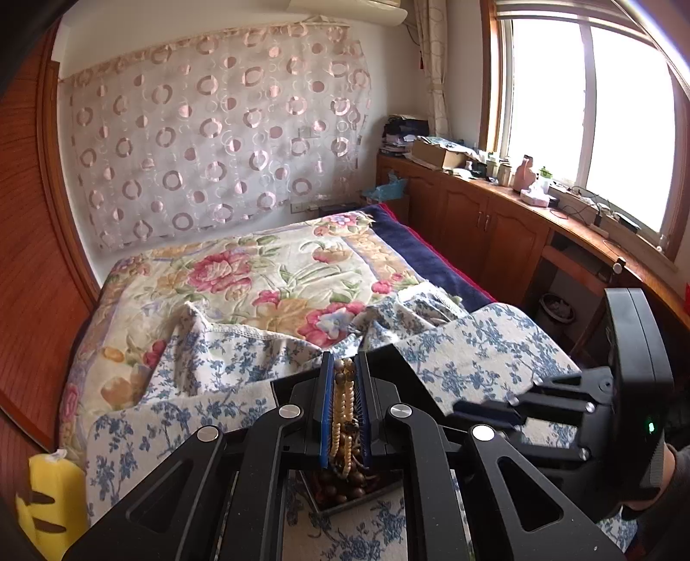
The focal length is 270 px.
> Can you tell how far the spot at (336,300) is from the camera in centimetres? Leave out the unit.
83.8
> 30 cm — is the spot at (230,361) closer than that to the camera?
No
> Check whether the spot at (275,119) lies at a greater depth than the spot at (268,184).
No
